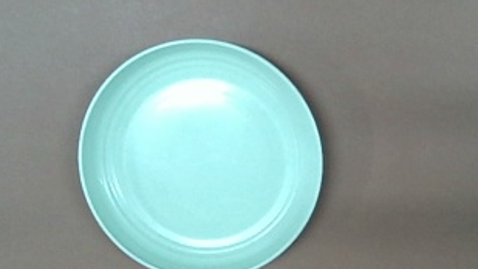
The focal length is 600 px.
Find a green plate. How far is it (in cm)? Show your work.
Location: (201, 160)
Endpoints: (78, 160), (322, 160)
Size in the image = 322 - 78 = 244 px
Actual size: about 20.0 cm
Depth = focal length * actual size / size in the image = 600 * 20.0 / 244 = 49.2 cm
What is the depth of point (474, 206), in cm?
51.2
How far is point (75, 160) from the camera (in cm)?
51.7
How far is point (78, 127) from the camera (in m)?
0.51
